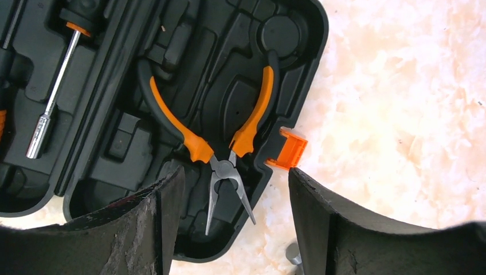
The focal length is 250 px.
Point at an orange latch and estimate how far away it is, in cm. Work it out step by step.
Location: (296, 143)
Opposite edges: (280, 168), (294, 134)
Size in the image = sqrt((294 - 280)**2 + (168 - 134)**2) = 37 px
Actual size ~ 3.5 cm
Depth = focal length * actual size / size in the image = 250 * 3.5 / 37 = 23.6 cm
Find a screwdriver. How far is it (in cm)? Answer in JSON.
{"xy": [81, 14], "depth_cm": 17.5}
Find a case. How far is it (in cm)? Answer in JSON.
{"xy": [204, 40], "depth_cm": 19.3}
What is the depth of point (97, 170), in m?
0.20
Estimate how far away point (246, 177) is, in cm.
23.5
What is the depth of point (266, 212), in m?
0.27
